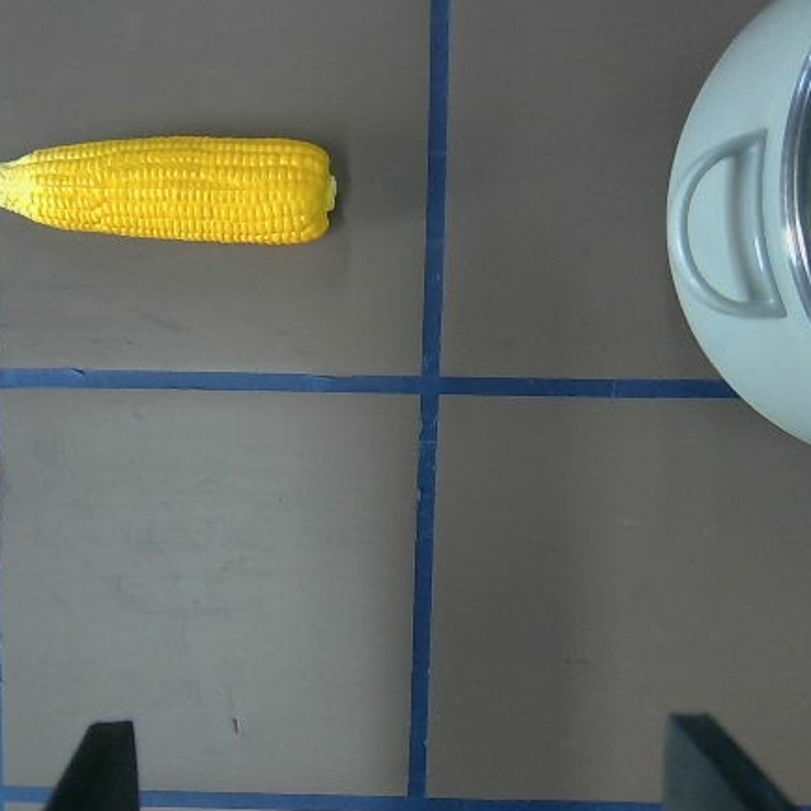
| the pot at (793, 210) lateral offset from jaws | Right by 16.1 cm |
| the corn at (174, 189) side relative to gripper (left/right) | Left |
| the corn at (174, 189) forward distance from tips along the approach axis | 27.1 cm |
| remaining stroke from the fingertips to the pot at (793, 210) | 17.2 cm |
| Hand cam up/down from the gripper's centerline for the pot at (793, 210) | Up |
